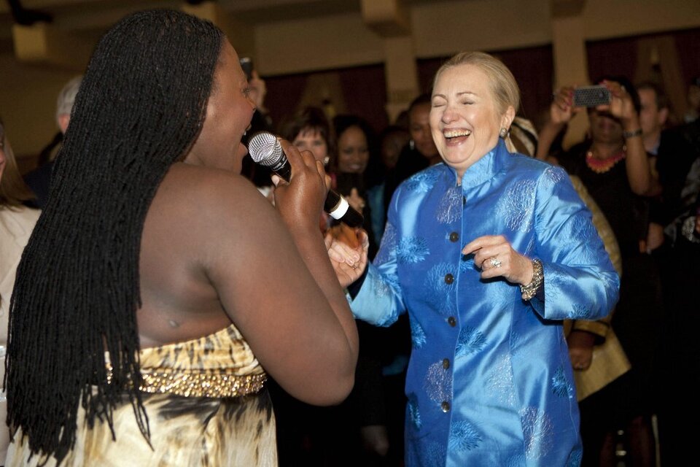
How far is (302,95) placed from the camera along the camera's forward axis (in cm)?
1061

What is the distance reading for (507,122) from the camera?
82.8 inches

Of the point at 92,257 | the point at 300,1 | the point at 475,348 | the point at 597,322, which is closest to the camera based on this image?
the point at 92,257

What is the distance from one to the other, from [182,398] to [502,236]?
0.77 m

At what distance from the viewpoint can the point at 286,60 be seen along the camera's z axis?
1054 cm

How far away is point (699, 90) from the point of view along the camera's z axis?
472cm

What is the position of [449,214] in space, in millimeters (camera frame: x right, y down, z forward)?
(258, -48, 2014)

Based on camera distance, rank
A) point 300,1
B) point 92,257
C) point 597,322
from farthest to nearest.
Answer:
point 300,1
point 597,322
point 92,257

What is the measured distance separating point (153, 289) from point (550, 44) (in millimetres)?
9324

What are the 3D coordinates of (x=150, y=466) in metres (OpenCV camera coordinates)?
(-0.32, 0.37, 1.23)

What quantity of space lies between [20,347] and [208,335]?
312mm

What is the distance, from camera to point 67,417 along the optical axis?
1228mm

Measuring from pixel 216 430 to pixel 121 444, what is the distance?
0.15m

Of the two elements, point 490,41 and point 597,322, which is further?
point 490,41

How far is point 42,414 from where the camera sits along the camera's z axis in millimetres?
1242

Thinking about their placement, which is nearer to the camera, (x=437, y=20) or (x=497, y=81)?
(x=497, y=81)

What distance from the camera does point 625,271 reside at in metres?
3.43

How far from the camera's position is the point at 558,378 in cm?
191

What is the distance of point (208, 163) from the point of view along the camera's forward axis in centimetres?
129

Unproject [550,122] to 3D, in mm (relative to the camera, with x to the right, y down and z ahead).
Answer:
(926, -509, 3574)

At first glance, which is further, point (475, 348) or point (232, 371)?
point (475, 348)

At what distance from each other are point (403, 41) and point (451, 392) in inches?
329

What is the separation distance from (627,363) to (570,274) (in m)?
1.29
